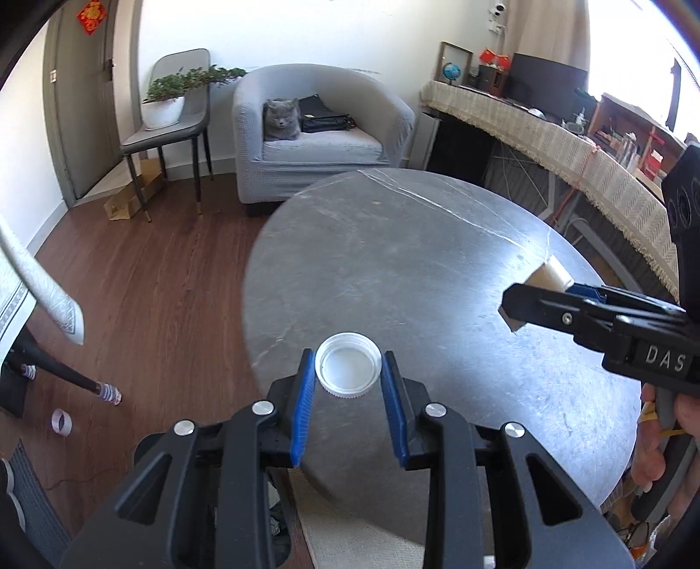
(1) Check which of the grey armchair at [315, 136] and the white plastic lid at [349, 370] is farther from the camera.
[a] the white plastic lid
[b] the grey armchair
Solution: b
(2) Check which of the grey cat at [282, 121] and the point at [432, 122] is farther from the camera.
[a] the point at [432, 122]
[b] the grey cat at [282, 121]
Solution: a
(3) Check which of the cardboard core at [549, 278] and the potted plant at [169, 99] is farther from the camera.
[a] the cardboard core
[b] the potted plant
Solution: b
